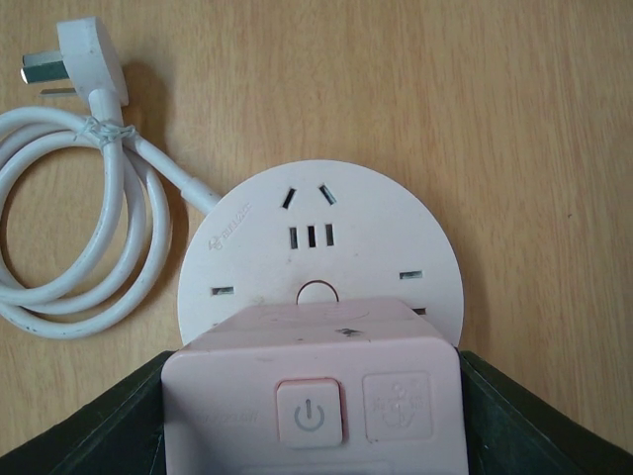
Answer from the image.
- Would the left-right distance between the plug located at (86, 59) and the socket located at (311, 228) start shrinking if the plug rolled toward the right of the picture?
(A) no
(B) yes
- (B) yes
- Scanning this photo from top to bottom, which do you reach first, the plug or the socket?
(A) the socket
(B) the plug
- (B) the plug
- Tapping the power button located at (309, 403) on its left side as the camera sees it: will that move the power button located at (309, 403) away from the plug?
(A) yes
(B) no
- (A) yes
- In a depth image where larger numbers mean farther from the camera, which would have the larger value, the socket or the power button located at (309, 403)?
(A) the power button
(B) the socket
- (B) the socket
- If a function returns true when its first argument is farther from the camera, does `check(the power button located at (309, 403), the plug)` return true?
(A) no
(B) yes
- (A) no
- When handing tools across in bottom-to-top image order, which of the power button located at (309, 403) or the socket passes over last?
(A) the power button
(B) the socket
- (B) the socket
